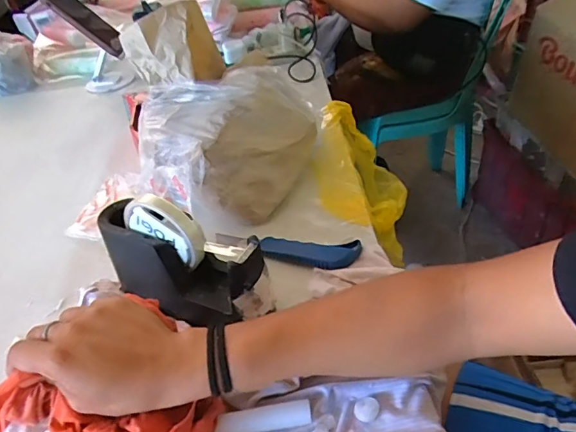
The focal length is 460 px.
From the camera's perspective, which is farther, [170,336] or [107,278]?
[107,278]

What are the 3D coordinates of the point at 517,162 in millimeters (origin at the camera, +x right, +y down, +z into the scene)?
(760, -176, 1536)

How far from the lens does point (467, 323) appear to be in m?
0.34

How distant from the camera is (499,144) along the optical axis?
1.50 metres

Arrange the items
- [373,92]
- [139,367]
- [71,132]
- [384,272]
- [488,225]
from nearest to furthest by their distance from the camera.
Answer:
[139,367]
[384,272]
[71,132]
[373,92]
[488,225]

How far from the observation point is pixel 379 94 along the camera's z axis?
125.2cm

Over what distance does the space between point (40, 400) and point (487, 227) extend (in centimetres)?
144.0

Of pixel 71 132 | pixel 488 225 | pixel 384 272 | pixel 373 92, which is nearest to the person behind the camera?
pixel 384 272

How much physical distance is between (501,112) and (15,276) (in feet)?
4.73

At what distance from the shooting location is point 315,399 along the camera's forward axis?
396 mm

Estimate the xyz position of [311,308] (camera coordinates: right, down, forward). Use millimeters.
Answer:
(18, 70, 351)

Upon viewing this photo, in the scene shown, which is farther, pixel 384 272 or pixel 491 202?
pixel 491 202

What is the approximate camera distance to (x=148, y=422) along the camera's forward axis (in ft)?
1.12

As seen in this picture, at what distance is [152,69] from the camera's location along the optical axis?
637 millimetres

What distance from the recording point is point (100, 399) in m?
0.33

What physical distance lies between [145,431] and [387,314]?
196mm

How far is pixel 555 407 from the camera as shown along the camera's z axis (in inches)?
20.46

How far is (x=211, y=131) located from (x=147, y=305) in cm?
24.9

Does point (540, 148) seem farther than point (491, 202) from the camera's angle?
No

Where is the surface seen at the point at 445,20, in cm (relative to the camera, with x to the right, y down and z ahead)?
(39.0, -48.4, 114.9)

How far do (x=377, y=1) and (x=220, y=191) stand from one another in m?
0.78

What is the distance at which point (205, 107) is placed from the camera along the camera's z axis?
600mm

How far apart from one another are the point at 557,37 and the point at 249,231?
1.01 m
